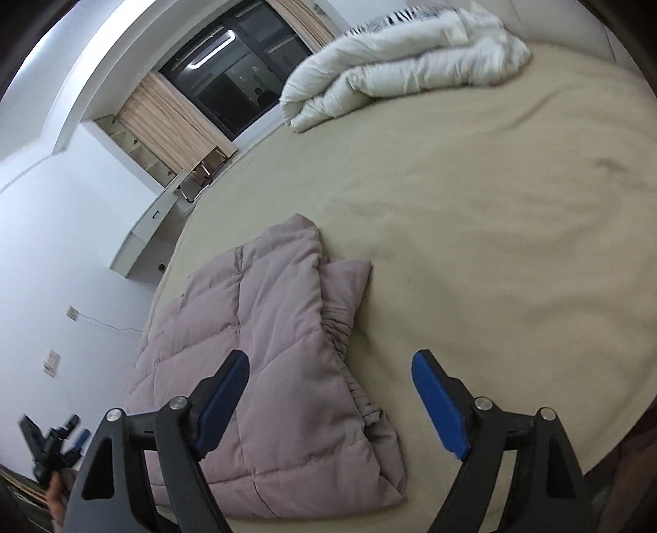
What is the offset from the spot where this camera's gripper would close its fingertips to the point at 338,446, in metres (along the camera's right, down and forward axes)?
(0.005, 0.065, 0.008)

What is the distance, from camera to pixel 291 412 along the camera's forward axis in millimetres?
154

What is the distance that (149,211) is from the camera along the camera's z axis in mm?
1717

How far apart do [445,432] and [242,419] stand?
0.158 m

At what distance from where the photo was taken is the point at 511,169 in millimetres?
207

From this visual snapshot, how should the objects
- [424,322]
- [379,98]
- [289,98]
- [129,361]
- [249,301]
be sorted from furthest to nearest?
[129,361] → [289,98] → [379,98] → [249,301] → [424,322]

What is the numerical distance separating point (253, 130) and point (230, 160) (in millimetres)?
511

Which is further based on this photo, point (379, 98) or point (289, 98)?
point (289, 98)

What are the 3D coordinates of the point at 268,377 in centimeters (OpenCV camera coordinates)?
(-4.6, 6.9, 17.8)

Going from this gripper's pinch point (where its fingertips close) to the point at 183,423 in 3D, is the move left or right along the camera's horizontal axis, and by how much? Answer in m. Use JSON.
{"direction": "left", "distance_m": 0.048}

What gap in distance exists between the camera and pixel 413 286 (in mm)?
210

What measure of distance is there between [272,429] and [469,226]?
0.240 m

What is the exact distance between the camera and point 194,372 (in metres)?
0.231

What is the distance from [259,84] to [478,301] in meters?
3.454

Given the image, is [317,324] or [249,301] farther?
[249,301]

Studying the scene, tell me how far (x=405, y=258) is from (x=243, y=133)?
3.247m

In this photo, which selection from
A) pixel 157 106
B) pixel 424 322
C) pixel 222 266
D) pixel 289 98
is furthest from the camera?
pixel 157 106

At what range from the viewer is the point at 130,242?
1525 millimetres

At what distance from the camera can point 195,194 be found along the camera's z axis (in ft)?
8.152

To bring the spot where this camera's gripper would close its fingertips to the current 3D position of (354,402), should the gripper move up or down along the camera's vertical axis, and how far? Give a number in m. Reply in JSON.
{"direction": "down", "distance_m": 0.043}

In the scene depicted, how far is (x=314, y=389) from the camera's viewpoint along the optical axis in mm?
161

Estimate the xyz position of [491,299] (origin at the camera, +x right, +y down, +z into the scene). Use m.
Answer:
(0.122, 0.010, 0.162)

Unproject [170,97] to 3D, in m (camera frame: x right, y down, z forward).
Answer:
(-1.893, -2.248, 1.915)

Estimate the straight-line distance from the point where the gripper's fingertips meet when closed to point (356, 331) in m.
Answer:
0.089

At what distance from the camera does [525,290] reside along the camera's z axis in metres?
0.148

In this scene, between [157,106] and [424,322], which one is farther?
[157,106]

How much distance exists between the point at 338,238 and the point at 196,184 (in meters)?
3.079
